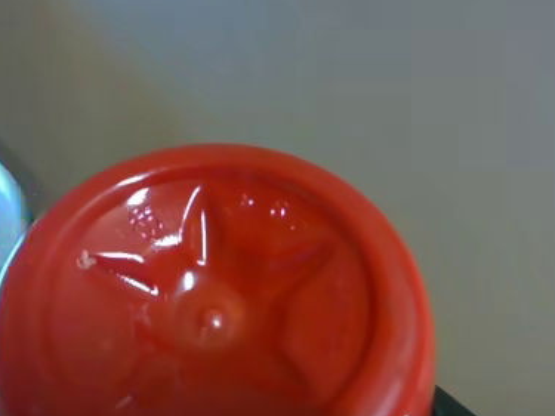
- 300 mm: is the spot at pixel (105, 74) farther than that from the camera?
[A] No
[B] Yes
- [A] No
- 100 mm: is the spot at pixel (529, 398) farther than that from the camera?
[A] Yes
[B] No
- [A] Yes
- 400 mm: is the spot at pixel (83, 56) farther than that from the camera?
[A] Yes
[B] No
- [B] No
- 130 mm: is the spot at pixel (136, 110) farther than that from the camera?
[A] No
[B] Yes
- [B] Yes
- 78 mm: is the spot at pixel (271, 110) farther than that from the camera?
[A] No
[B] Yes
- [B] Yes
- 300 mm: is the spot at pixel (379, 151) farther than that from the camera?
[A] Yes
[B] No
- [B] No
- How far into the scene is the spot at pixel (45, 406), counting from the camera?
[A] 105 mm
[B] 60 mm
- [B] 60 mm
